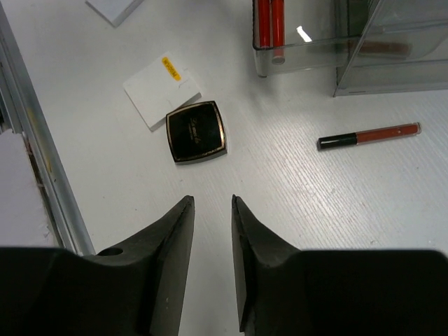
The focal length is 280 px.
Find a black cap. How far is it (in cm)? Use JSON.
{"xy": [343, 140], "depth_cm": 29.5}
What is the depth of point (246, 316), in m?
0.07
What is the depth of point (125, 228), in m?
0.33
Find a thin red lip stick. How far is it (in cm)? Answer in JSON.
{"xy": [281, 14], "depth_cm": 26.3}
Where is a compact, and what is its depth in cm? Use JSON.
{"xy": [194, 129], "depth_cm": 31.6}
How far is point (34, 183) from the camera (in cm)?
35.6
